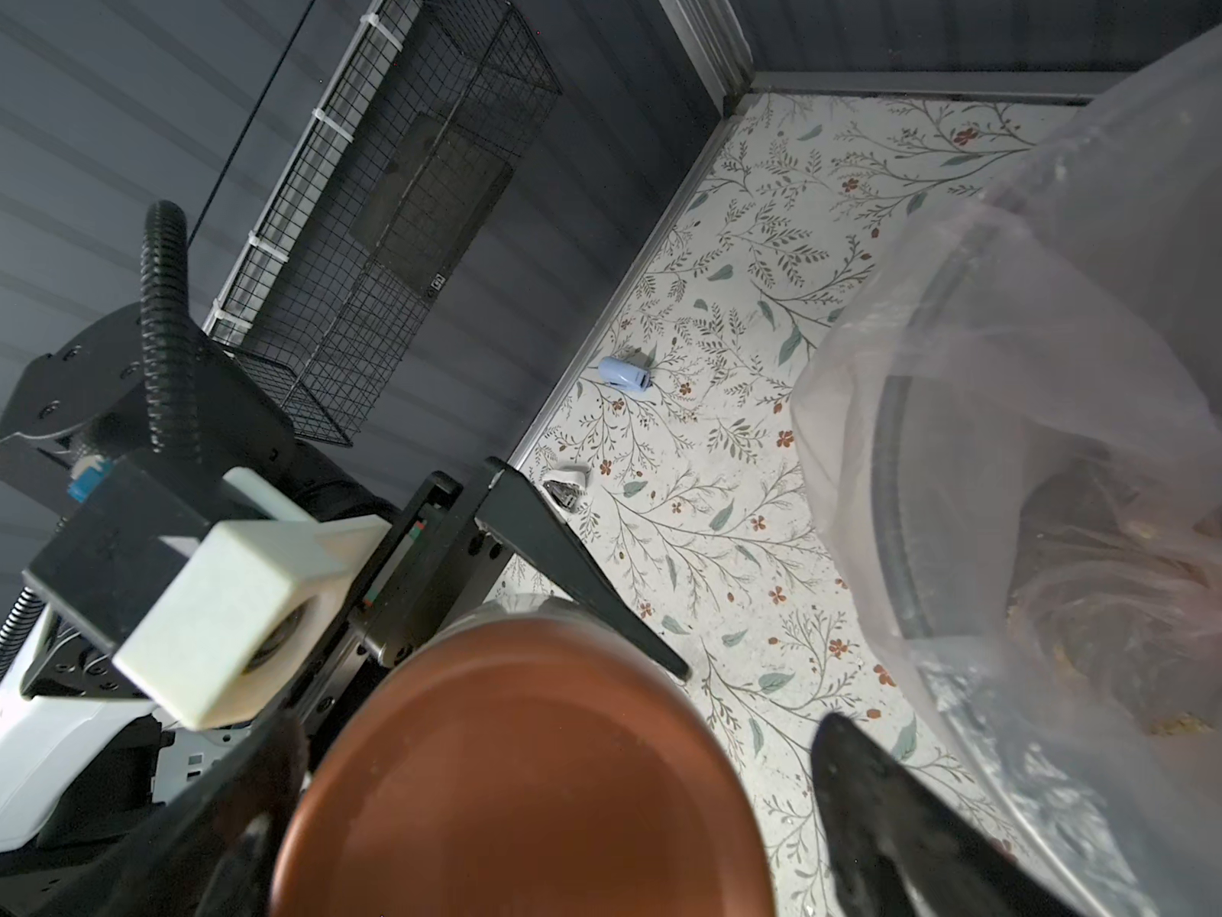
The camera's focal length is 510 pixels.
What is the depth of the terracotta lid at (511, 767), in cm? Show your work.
Actual size: about 6.3 cm
Opposite edges: (320, 767), (731, 767)
Size in the image = 731 - 320 = 411 px
Distance = focal length * actual size / size in the image = 510 * 6.3 / 411 = 7.8 cm
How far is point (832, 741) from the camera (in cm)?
8.8
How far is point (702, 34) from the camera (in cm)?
63.2
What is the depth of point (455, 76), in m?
0.519
